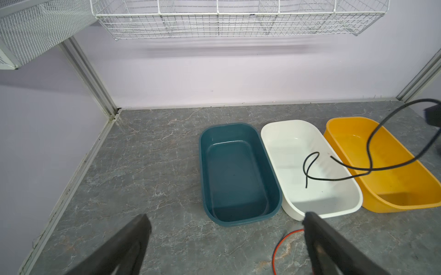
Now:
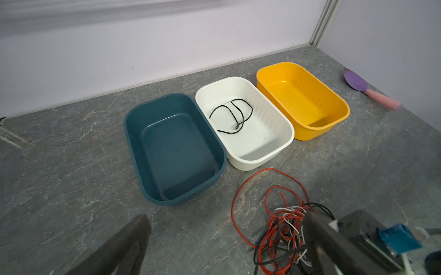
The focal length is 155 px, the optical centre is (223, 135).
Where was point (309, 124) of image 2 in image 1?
[381, 195]
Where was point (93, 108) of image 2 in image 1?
[176, 117]
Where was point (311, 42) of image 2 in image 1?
[400, 98]
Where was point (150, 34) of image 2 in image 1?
[234, 68]
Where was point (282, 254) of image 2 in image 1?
out of view
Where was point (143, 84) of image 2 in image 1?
[215, 105]
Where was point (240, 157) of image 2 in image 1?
[293, 202]
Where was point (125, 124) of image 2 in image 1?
[199, 139]
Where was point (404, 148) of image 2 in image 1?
out of view
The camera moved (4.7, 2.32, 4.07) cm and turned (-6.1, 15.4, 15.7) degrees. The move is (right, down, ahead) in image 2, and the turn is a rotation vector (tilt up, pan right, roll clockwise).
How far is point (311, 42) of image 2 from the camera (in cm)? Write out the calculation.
In image 1: (400, 98)
Lens distortion: small, but non-square pixels can throw off triangulation
Depth ≈ 74.9 cm
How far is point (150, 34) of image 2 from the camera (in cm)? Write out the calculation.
In image 1: (234, 68)
Lens distortion: small, but non-square pixels can throw off triangulation
Depth ≈ 45.7 cm
